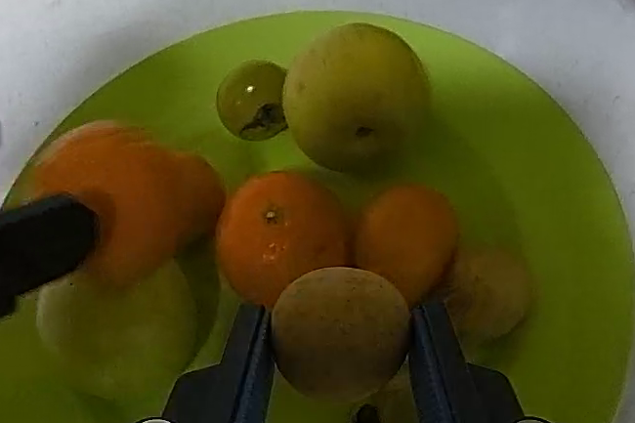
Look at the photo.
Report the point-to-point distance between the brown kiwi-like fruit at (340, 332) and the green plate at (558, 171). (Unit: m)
0.115 m
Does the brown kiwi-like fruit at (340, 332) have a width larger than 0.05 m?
no
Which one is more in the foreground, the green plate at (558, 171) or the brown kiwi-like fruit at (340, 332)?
the brown kiwi-like fruit
